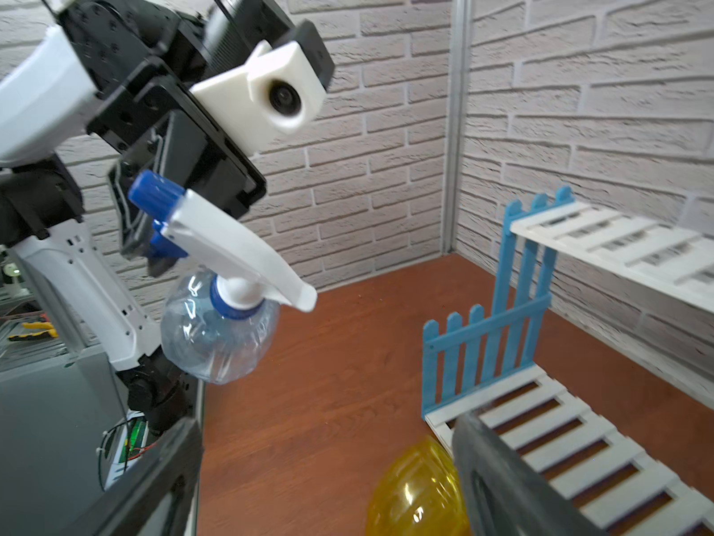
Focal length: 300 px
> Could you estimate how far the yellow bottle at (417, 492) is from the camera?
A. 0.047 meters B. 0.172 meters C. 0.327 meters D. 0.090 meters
C
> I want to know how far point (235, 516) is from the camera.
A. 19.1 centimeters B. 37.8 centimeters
B
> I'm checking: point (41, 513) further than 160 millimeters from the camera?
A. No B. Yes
B
